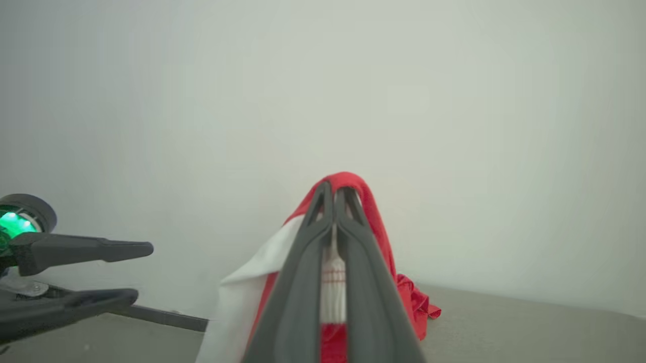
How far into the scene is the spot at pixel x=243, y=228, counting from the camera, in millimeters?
619 millimeters.
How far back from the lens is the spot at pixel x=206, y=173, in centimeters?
57.7 centimeters.
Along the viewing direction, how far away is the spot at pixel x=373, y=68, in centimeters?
50.5 centimeters.
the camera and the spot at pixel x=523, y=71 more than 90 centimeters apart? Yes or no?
No.
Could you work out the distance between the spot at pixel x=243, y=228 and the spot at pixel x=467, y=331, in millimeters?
509 millimeters.
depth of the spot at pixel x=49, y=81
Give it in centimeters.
51.7 centimeters.
